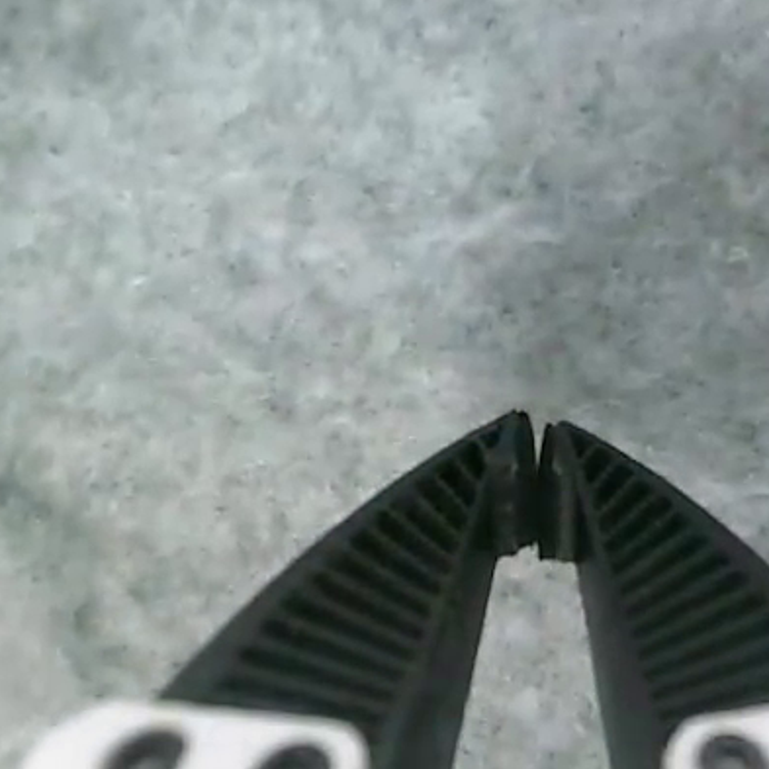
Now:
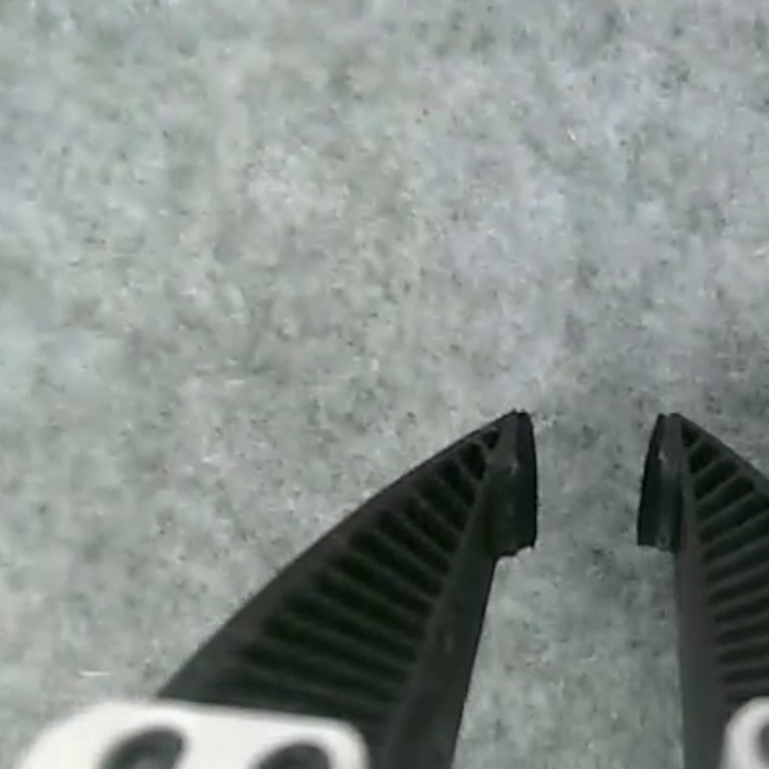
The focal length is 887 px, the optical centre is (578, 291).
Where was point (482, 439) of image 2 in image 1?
on the gripper
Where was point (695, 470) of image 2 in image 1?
on the gripper
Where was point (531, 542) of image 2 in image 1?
on the gripper
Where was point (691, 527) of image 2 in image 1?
on the gripper
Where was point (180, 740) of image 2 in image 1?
on the gripper
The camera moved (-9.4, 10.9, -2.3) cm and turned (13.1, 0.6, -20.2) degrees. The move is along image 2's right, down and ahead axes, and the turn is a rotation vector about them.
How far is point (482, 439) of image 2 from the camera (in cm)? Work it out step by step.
Same point in image 1: it moves with the camera, so can't triangulate
Depth by eye ~ 11.6 cm
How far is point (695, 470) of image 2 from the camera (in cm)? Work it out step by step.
Same point in image 1: it moves with the camera, so can't triangulate
Depth by eye ~ 11.6 cm
